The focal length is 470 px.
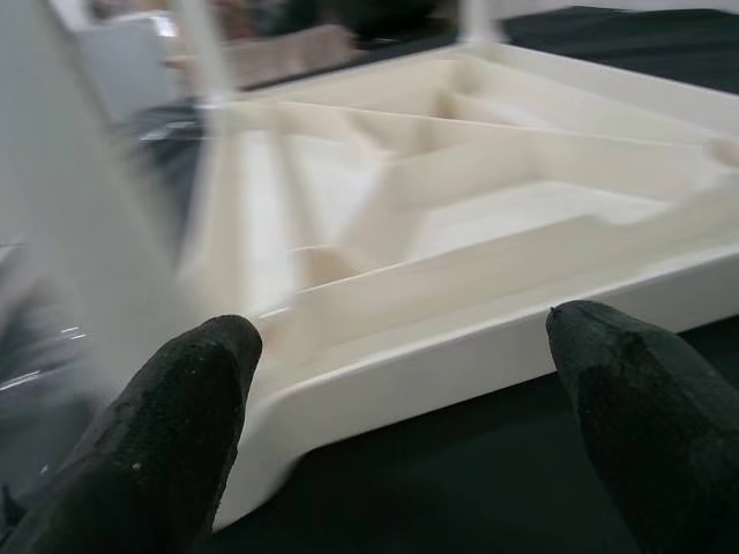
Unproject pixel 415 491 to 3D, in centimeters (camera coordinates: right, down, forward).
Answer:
(1.4, 7.5, 16.0)

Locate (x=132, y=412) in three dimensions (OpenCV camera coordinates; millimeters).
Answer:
(-34, 20, 64)

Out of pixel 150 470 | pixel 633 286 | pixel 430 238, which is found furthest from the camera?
pixel 430 238

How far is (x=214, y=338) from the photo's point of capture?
84 millimetres

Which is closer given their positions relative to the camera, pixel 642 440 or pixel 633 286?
pixel 642 440

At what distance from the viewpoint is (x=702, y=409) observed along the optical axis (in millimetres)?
63

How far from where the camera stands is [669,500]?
0.210 feet

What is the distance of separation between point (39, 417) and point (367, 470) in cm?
16.6

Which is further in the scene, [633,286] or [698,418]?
[633,286]

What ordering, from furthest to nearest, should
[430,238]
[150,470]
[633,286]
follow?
[430,238] > [633,286] > [150,470]

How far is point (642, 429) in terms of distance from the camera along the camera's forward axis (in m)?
0.070

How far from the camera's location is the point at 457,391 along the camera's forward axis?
0.539 feet

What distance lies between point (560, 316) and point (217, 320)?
6.9cm

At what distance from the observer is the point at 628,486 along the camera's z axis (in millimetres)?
72

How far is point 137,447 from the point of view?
0.061m

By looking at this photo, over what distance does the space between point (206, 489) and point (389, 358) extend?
0.268 feet

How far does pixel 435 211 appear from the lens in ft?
0.907

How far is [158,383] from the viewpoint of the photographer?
70mm

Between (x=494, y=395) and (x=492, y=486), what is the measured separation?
0.035m

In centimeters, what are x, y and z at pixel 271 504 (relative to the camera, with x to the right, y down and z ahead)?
(-3.6, 8.2, 16.2)

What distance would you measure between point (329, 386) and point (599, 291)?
9.1 cm

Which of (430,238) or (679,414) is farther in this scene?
(430,238)
